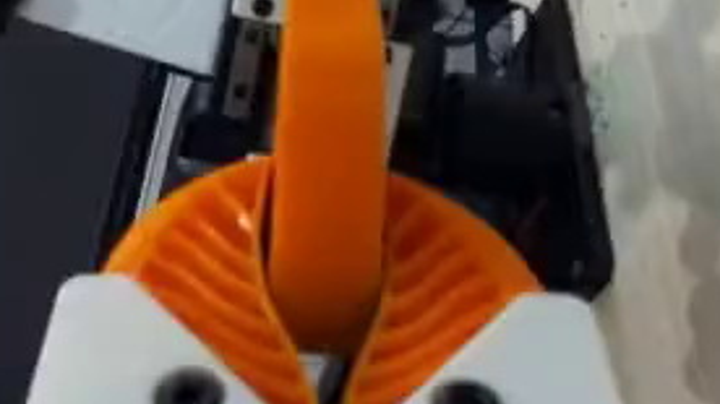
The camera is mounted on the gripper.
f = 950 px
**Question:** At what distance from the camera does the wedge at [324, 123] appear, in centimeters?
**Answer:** 14.2

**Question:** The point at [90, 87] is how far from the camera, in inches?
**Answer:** 82.5

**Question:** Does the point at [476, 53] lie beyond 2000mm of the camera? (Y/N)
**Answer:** N

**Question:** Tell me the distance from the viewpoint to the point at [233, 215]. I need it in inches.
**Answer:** 5.9

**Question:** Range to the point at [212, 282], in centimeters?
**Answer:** 13.9

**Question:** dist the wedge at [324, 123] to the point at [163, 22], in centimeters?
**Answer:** 22.8

